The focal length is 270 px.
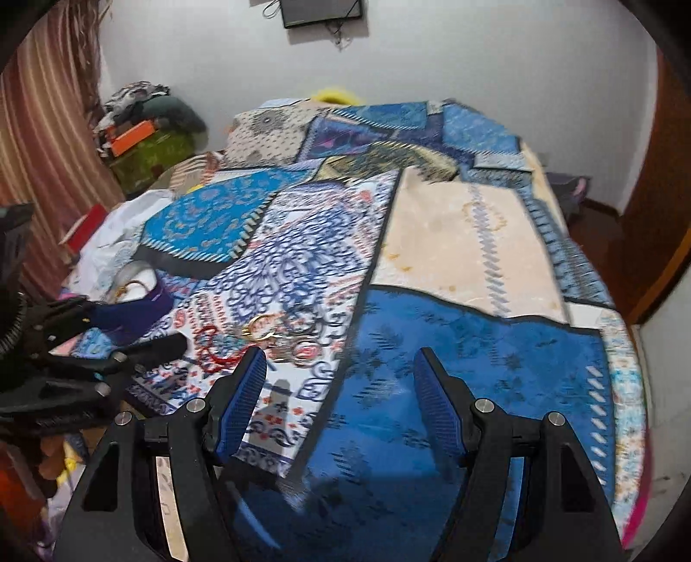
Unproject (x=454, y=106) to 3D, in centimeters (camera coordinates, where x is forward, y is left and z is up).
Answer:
(57.7, -33.5, 51.0)

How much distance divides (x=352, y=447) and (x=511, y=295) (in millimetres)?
166

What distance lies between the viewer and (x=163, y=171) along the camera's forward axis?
1052mm

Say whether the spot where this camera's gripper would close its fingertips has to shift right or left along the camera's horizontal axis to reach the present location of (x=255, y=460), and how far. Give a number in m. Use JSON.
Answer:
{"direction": "left", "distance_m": 0.037}

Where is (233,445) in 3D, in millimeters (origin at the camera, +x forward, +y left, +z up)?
(70, 33, -51)

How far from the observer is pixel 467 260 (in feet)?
0.71

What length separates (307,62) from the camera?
40.85 inches

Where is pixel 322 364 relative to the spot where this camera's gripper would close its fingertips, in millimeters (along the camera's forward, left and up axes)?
(16, 9, -7)

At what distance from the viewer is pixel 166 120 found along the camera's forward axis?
3.787ft

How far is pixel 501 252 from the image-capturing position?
21.7 centimetres

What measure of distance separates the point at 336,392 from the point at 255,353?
0.05m

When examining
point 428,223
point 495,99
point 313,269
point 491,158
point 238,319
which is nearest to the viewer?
point 238,319

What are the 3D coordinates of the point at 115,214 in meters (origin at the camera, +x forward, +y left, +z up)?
(0.707, 0.812, 0.263)

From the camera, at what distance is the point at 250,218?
12.43 inches

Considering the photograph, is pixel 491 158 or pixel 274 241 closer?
pixel 274 241

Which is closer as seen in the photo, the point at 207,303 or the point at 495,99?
the point at 207,303

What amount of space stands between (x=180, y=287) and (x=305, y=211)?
17.1 cm

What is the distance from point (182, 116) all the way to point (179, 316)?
1.69 metres

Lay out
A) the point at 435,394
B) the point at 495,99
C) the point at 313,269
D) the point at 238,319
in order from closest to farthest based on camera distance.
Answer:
the point at 435,394 → the point at 238,319 → the point at 313,269 → the point at 495,99

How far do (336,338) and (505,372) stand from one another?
0.352ft

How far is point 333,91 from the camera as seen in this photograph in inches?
45.58

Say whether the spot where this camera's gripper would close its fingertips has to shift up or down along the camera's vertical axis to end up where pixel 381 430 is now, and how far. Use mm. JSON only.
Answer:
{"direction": "down", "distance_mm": 30}

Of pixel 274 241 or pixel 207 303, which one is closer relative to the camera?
pixel 207 303

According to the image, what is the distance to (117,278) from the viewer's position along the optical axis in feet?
0.81

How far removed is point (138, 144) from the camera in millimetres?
1055

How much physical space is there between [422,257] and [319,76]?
1.41 metres

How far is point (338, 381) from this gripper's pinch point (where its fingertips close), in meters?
0.01
